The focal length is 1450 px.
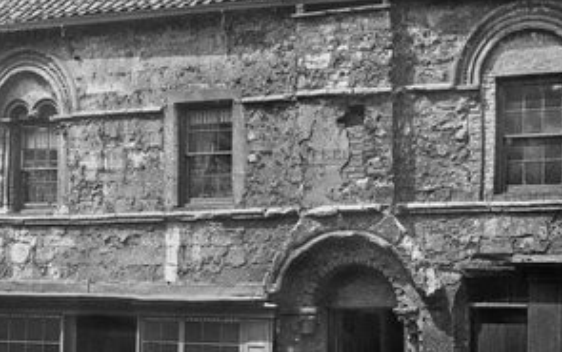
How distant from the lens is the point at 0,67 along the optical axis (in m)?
23.5

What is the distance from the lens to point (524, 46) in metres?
19.7

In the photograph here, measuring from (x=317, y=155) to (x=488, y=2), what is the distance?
10.6 ft

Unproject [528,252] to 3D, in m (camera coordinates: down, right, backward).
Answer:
(1.02, 3.32, -19.48)

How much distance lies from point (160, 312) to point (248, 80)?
3762 mm

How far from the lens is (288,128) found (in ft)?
69.4

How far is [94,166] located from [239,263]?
3.02 metres

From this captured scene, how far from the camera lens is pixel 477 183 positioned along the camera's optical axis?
65.2 feet

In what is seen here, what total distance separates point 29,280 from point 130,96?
134 inches

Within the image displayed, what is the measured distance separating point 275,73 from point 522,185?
158 inches

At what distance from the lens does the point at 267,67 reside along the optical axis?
21.3m

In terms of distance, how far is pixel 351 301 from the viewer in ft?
68.3

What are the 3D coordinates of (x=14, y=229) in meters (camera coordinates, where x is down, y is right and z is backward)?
(0.86, -4.29, -23.20)

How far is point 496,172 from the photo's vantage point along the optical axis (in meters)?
19.8

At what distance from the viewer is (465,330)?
1996 centimetres

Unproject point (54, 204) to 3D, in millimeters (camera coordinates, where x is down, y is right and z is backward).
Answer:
(460, -3651, -23219)

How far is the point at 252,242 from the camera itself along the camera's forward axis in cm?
2130

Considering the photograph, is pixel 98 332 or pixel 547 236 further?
pixel 98 332

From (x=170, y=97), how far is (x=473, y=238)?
5.23 m
